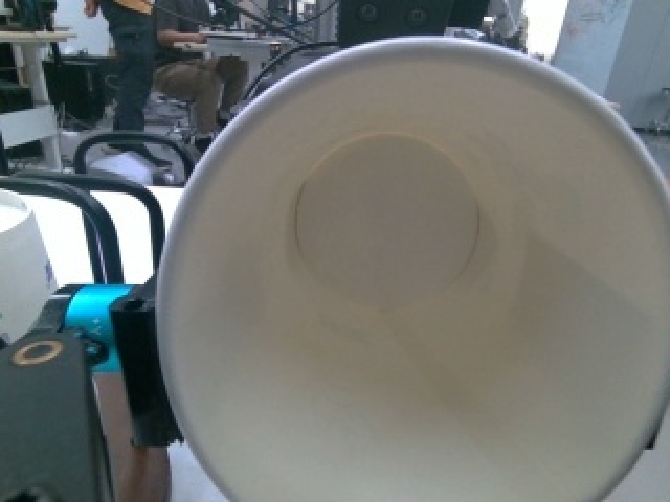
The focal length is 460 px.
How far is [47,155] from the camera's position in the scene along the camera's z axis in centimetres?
253.5

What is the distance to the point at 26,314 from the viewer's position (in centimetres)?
13.5

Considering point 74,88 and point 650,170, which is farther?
point 74,88

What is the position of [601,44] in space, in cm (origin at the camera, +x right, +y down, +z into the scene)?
(228.6, -176.8, 386.1)

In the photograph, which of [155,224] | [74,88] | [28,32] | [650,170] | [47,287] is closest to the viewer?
[650,170]

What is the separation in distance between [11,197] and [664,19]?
484.0cm

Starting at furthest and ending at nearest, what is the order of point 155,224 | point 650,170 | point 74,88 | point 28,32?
point 74,88 → point 28,32 → point 155,224 → point 650,170

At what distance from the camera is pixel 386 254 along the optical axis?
0.334 ft

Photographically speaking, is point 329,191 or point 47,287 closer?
point 329,191

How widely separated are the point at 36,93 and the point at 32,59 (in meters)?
0.188

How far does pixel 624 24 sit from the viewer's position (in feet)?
12.137

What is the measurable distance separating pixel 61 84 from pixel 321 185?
11.159ft

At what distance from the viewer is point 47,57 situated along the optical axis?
9.453ft

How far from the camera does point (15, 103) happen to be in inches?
97.24

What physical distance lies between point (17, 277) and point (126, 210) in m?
0.425

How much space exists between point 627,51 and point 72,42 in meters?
4.242

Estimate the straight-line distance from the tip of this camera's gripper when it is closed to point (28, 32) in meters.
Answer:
3.007

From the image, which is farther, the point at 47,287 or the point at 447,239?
the point at 47,287

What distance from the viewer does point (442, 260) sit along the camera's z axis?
0.102 meters

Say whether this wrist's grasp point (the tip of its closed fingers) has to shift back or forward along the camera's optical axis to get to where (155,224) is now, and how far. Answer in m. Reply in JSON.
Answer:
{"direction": "forward", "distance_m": 0.092}

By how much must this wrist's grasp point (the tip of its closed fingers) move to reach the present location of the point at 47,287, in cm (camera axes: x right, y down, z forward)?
(-10.2, 0.4, 3.1)

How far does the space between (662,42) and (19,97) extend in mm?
4690

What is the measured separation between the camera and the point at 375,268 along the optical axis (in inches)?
4.09

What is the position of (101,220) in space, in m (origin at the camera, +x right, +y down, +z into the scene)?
(-0.087, -0.011, 0.169)

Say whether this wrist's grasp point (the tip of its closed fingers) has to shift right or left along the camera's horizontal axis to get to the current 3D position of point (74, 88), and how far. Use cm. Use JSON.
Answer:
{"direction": "left", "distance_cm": 166.0}

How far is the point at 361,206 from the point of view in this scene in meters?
0.096

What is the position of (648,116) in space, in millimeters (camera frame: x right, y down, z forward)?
(2720, -1175, 3918)
